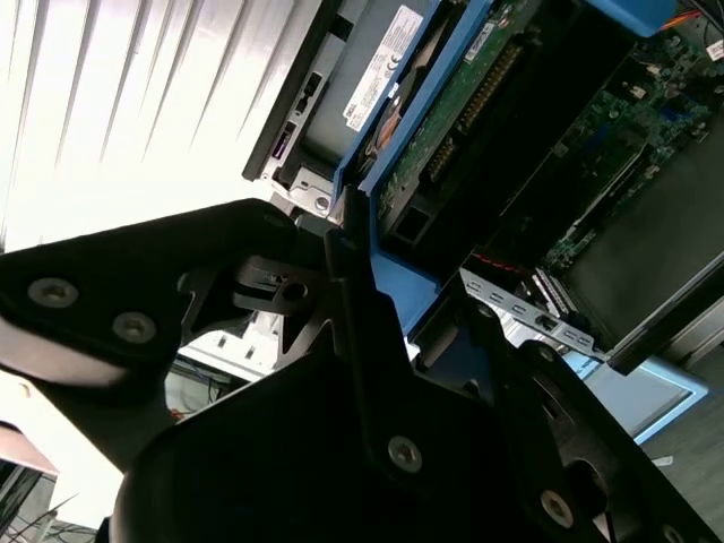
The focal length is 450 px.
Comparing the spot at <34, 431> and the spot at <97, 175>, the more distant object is the spot at <97, 175>.
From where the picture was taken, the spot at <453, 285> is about 5 in away.
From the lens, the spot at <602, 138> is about 17 in away.
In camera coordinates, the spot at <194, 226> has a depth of 4 in.
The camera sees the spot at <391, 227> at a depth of 5 in.
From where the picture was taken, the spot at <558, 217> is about 17 in away.
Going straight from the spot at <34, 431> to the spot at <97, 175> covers 19 in.
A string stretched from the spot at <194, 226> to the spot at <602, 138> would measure 17 in.
